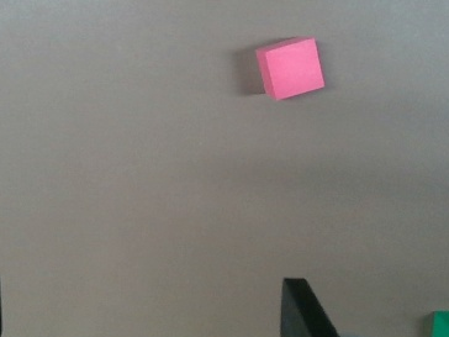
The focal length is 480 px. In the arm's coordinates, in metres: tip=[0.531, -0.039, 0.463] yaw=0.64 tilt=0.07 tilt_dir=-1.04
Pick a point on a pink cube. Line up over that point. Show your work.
Pink cube: pixel (289, 68)
Where the gripper would land: (166, 115)
Error right in the picture ≈ 0.144 m
Error up in the picture ≈ 0.061 m
Picture right, in the arm's axes = (cos(yaw), sin(yaw)) = (cos(0.64), sin(0.64)) = (0.802, 0.597)
Picture up, in the arm's axes = (-sin(yaw), cos(yaw)) = (-0.597, 0.802)
Move = error right · picture right + error up · picture up = 0.144 · (0.802, 0.597) + 0.061 · (-0.597, 0.802) = (0.079, 0.135) m
Target = tip + move = (0.531, -0.039) + (0.079, 0.135) = (0.610, 0.096) m
Distance to move = √(0.079² + 0.135²) = 0.156 m
Lined up to begin with (within 0.02 m)? 0.156 ≥ 0.02, so no
